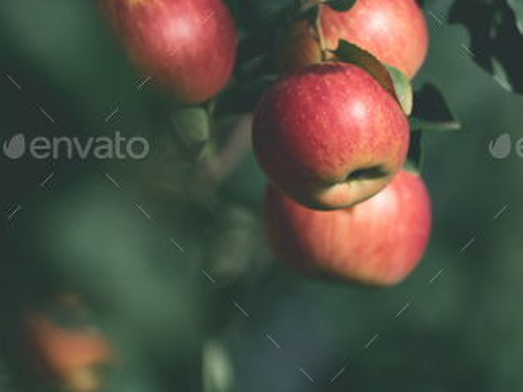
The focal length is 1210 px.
Looking at this photo, is the apple located at 353,235 farther from the camera than the surface at 81,248? Reply YES or NO.
YES.
Looking at this photo, is the apple cluster farther from the camera than the surface at 332,256? Reply YES or NO.
NO.
What's the range from the camera to the surface at 199,52? Use a full sentence.
In this image, the depth of the surface at 199,52 is roughly 527 mm.
Distance of the surface at 267,23 from the lens? Use a full sentence.
Looking through the camera, the surface at 267,23 is about 572 mm away.
I'd like to know the distance between the apple cluster located at 344,141 and the apple located at 353,235. Use a full sentence.
The vector from the apple cluster located at 344,141 to the apple located at 353,235 has a length of 122 mm.
Kindly provide the distance between the surface at 332,256 and the surface at 81,248. Use a full sentence.
As the crow flies, the surface at 332,256 to the surface at 81,248 is 342 mm.
